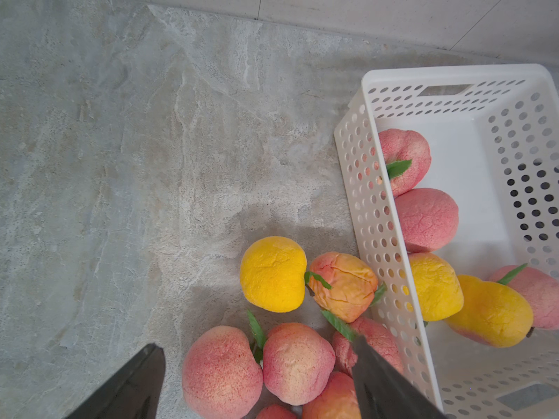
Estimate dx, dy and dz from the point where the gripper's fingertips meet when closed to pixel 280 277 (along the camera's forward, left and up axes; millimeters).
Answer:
(111, -7, -3)

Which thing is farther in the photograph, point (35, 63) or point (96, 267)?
point (35, 63)

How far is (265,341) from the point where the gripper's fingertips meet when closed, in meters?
0.148

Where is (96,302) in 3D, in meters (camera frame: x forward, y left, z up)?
(0.220, 0.186, -0.088)

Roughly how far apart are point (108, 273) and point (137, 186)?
9.1 centimetres

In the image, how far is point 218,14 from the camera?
0.313 m

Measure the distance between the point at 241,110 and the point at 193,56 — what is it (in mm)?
88

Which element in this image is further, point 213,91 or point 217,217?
point 213,91

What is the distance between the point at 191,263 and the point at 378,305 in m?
0.212

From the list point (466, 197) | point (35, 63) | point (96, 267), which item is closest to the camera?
point (96, 267)

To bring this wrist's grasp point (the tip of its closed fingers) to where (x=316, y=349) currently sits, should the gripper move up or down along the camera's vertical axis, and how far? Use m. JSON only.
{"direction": "down", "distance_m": 0.062}

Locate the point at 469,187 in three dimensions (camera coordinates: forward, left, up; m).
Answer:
(0.346, -0.259, 0.027)

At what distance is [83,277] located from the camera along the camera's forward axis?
221 millimetres

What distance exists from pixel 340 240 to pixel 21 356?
1.131ft

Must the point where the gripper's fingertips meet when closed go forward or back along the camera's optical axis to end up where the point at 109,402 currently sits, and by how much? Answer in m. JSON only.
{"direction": "back", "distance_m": 0.034}

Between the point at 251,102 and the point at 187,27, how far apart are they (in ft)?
0.401

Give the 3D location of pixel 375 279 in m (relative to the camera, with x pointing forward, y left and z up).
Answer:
(0.244, -0.095, -0.067)

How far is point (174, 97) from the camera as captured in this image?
27.9 cm

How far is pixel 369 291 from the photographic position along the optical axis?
0.774ft

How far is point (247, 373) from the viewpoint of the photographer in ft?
0.626

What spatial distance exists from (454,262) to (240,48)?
382mm

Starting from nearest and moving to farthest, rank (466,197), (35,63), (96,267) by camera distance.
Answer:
(96,267)
(35,63)
(466,197)

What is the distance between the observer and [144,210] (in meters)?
0.248

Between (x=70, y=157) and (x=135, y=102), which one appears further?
(x=135, y=102)

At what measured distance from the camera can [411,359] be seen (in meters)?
0.225

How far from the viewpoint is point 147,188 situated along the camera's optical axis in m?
0.253

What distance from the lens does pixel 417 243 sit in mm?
264
